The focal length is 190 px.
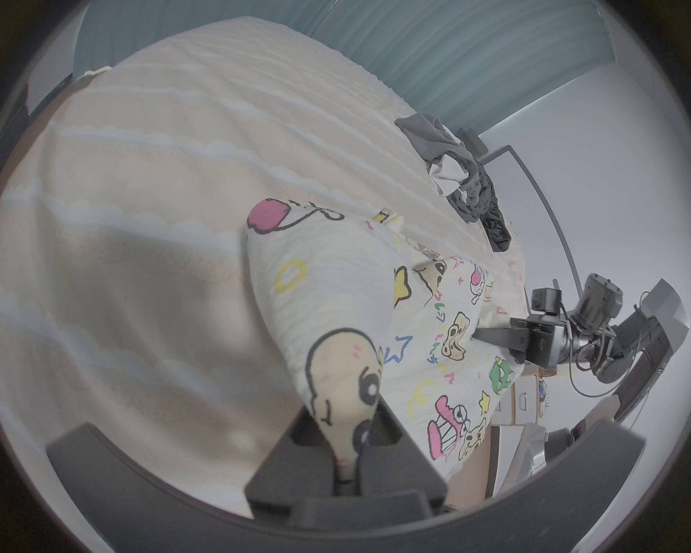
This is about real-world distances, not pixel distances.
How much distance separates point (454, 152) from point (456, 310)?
42.5 centimetres

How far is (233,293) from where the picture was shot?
9.3cm

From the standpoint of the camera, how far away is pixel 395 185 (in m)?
0.253

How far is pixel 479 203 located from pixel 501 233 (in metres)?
0.230

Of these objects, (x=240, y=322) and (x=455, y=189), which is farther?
(x=455, y=189)

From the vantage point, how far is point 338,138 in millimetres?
211

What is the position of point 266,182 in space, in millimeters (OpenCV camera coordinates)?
(-61, -73, 128)

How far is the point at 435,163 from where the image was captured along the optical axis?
40.6 cm

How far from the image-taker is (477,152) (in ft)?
4.319

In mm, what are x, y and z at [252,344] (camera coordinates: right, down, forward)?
(-49, 36, 90)

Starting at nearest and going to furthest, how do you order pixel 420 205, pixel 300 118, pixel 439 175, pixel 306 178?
pixel 306 178 < pixel 300 118 < pixel 420 205 < pixel 439 175

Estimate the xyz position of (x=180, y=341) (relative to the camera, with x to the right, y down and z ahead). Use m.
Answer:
(-0.081, 0.032, 0.070)

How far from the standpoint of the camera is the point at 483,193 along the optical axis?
1.449ft

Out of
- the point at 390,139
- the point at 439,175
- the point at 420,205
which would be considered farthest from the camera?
the point at 439,175

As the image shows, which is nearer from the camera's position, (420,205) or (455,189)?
(420,205)

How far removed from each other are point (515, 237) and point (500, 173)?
71.1 centimetres

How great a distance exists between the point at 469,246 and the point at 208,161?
49.9 centimetres

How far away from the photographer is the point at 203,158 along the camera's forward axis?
4.02 inches

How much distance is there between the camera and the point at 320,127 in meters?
0.196

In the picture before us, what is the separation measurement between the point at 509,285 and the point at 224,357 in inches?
37.89

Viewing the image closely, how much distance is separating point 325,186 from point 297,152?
4.7 cm

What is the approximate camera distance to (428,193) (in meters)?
0.334

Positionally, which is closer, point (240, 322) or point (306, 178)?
point (240, 322)
